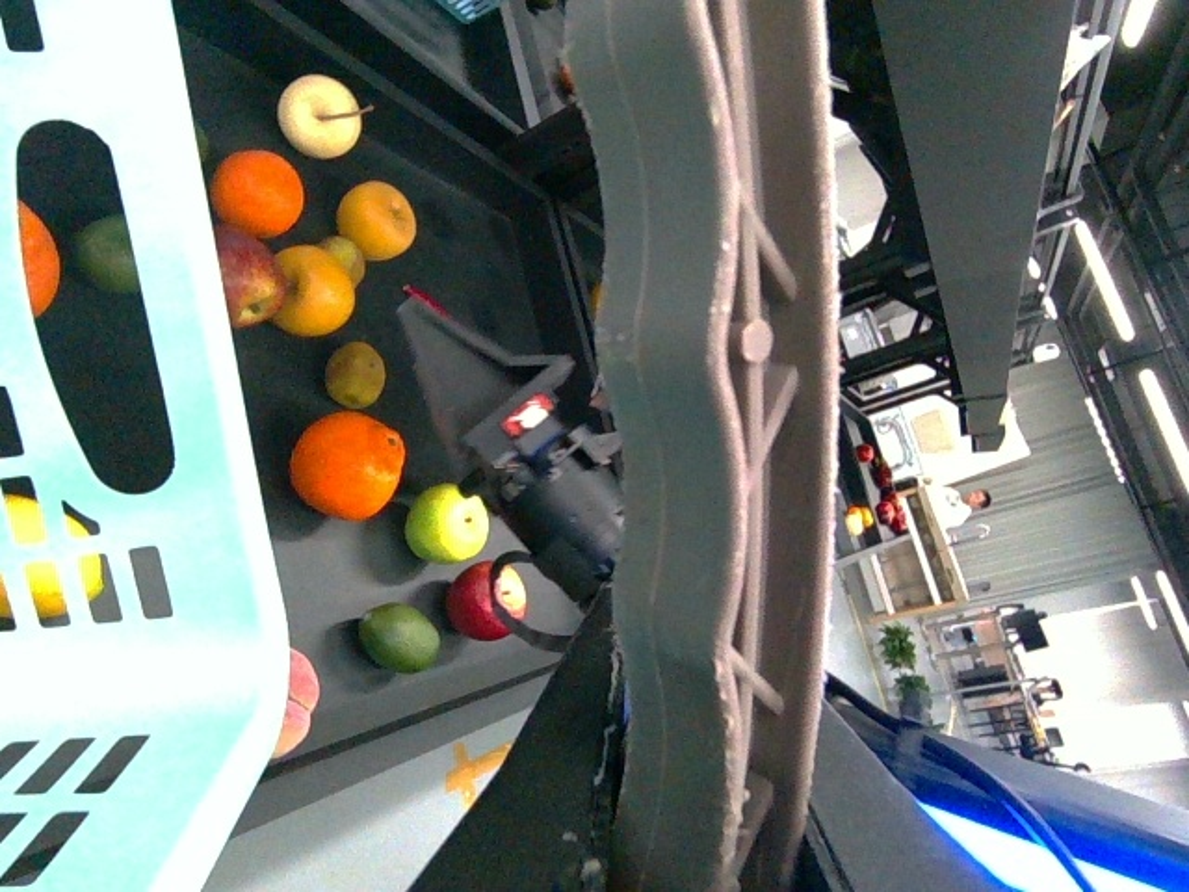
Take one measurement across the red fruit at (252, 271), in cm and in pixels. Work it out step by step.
Actual span ≈ 7.1 cm
Edge pixels: (245, 233), (262, 321)
Apparent span = √((262 − 245)² + (321 − 233)²) = 90 px
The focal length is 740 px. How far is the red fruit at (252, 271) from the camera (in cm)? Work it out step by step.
Distance = focal length × actual span ÷ apparent span = 740 × 7.1 ÷ 90 = 58.4 cm
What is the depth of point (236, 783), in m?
0.205
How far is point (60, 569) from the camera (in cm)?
22.9
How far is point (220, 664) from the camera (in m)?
0.228
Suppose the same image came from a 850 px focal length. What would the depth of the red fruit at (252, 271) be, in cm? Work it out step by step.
Distance = focal length × actual span ÷ apparent span = 850 × 7.1 ÷ 90 = 67.1 cm
